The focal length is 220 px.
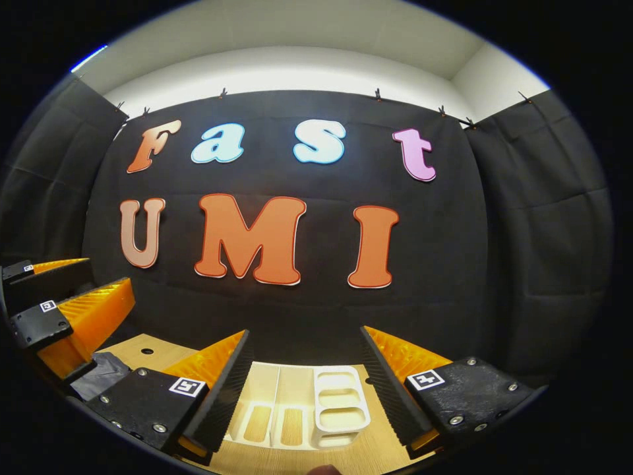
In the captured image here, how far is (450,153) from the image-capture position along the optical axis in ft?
2.463

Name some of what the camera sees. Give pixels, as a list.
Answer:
- white rack (296, 408)
- table (376, 455)

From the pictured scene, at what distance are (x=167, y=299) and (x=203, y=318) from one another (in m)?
0.173

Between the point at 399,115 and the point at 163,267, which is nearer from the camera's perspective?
the point at 163,267

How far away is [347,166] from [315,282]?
0.456 meters

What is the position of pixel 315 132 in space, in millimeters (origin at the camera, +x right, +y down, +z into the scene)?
(5, -446, 700)

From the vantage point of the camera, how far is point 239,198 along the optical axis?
2.129 ft

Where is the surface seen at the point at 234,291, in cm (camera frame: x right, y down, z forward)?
(-27.2, 20.4, 64.6)

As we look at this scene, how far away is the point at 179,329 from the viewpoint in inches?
25.03

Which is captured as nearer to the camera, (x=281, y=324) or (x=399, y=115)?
(x=281, y=324)

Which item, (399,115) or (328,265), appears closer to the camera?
(328,265)

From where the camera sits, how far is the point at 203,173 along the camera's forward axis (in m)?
0.652

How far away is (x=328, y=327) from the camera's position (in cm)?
66.7

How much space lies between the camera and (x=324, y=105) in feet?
2.378

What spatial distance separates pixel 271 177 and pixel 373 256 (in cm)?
44.3

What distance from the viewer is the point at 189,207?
0.635 m

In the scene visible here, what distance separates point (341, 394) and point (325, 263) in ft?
1.440

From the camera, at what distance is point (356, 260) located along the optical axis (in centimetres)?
66.9
